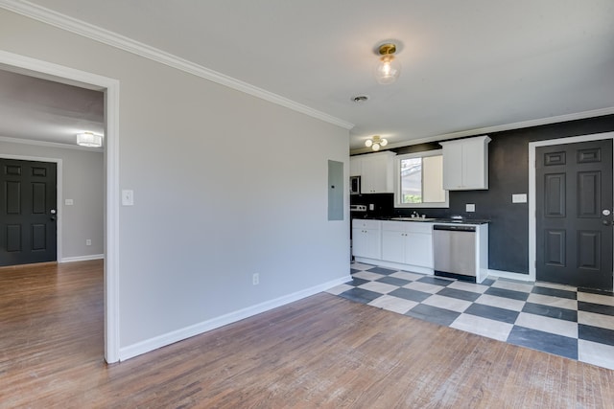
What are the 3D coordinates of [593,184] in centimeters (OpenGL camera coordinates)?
(386, 27, -383)

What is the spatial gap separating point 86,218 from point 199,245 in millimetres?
5144

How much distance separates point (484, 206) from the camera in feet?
15.4

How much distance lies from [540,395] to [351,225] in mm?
4186

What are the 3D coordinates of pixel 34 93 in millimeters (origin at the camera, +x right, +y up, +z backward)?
(-3005, 1225, -3131)

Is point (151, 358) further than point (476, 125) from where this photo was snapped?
No

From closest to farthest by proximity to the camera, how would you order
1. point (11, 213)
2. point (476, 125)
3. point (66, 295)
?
point (66, 295)
point (476, 125)
point (11, 213)

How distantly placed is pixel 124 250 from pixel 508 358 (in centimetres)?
307

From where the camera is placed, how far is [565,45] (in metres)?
2.18

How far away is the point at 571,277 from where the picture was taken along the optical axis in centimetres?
399

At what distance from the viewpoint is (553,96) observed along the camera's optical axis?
3225 millimetres

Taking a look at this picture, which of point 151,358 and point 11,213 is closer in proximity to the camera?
point 151,358

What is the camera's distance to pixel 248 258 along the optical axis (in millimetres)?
3010

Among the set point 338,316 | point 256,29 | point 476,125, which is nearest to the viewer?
point 256,29

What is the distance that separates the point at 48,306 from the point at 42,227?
132 inches

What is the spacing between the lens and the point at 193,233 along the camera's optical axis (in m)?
2.59

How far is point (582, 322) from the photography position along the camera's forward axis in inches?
110

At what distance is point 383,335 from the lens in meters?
2.59

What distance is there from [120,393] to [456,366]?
2300 millimetres

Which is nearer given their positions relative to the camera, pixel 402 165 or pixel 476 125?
pixel 476 125

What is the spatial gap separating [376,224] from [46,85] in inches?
191

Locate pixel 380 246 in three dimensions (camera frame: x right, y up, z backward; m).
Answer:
(1.33, -0.77, -5.16)

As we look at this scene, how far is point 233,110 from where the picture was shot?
288 centimetres
